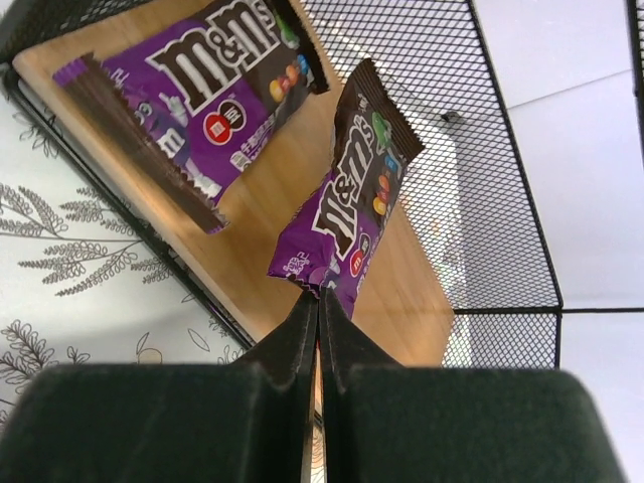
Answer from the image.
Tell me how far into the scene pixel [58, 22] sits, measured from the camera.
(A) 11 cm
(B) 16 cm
A
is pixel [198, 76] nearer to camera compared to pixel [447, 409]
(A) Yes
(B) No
B
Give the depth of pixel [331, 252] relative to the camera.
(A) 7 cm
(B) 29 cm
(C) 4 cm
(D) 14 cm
D
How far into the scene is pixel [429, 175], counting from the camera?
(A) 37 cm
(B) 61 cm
A
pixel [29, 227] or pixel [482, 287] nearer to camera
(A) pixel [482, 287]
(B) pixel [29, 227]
B
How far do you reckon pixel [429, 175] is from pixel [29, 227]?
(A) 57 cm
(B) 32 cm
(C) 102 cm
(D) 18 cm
B
